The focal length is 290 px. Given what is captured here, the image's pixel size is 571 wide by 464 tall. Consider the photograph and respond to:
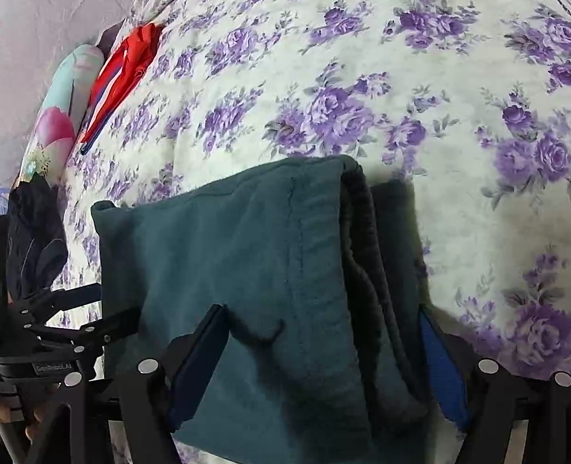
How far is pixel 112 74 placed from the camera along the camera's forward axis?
0.418 metres

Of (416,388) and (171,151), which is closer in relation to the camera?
(416,388)

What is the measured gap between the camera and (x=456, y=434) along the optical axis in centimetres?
7.6

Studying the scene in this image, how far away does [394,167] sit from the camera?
4.78 inches

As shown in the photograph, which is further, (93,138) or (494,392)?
(93,138)

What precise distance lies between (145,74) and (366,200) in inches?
16.12

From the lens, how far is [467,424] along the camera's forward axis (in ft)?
0.168

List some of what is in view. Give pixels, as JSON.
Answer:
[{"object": "colourful pillow", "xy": [61, 121]}, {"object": "dark garment", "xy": [33, 237]}]

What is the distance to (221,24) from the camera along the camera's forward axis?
26.1 cm

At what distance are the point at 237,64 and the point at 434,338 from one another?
0.792 feet

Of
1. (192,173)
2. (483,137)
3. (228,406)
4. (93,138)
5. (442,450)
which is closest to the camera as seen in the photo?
(442,450)

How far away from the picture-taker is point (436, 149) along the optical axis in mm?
112

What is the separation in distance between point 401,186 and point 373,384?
0.082 meters

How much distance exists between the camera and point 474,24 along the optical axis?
11.0 centimetres

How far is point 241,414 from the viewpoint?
0.386 feet

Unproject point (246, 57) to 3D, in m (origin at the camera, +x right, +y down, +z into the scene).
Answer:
(-0.037, -0.146, 0.210)

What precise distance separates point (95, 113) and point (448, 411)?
0.631 metres

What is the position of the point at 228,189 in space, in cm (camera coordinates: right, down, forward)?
(-2.7, -2.0, 13.2)
